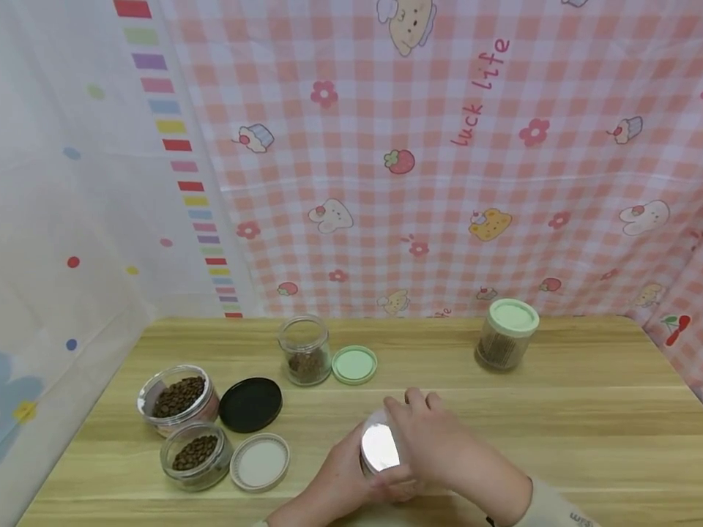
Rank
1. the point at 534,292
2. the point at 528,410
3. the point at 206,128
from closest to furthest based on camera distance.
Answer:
the point at 206,128 → the point at 528,410 → the point at 534,292

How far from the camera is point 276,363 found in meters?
0.680

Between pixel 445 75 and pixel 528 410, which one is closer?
pixel 445 75

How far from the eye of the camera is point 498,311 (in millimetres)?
580

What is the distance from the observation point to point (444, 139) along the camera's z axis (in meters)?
0.496

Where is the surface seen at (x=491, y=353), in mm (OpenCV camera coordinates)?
(238, 170, 606)

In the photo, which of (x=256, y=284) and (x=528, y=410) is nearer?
(x=528, y=410)

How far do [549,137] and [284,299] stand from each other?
547 millimetres

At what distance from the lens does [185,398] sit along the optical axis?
60.0 cm

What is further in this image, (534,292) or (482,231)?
(534,292)

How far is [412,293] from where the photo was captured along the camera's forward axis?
0.710 meters

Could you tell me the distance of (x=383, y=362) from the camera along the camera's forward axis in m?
0.661

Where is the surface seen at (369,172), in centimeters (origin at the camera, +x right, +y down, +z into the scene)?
(2.8, -14.7, 53.3)

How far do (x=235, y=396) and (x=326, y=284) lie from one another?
0.262 metres

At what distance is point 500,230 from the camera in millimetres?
583

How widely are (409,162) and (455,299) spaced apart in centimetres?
33.1

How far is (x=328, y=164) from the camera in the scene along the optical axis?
0.536 m

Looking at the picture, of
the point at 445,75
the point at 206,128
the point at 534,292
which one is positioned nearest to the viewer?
the point at 445,75

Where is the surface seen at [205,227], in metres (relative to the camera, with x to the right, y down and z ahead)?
(-0.236, -0.064, 0.615)

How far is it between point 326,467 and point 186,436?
9.19 inches

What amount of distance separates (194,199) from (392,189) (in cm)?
30.2

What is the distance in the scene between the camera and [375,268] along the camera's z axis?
0.667m

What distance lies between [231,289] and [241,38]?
18.44 inches
